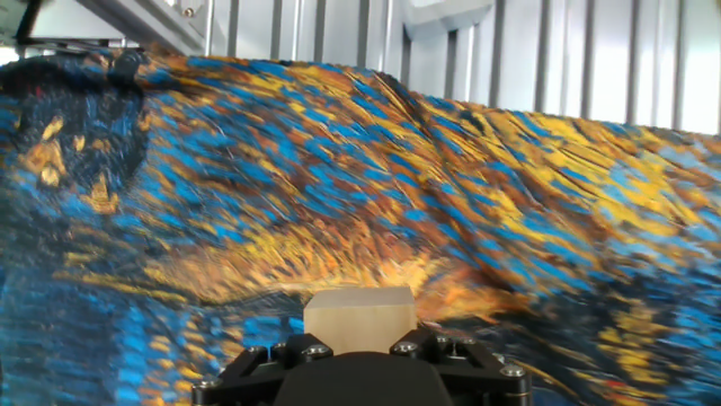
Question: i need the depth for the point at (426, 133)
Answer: The depth is 44.9cm.

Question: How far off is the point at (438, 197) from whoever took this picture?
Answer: Close to 44.8cm.

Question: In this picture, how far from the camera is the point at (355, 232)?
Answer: 46.1cm or so.

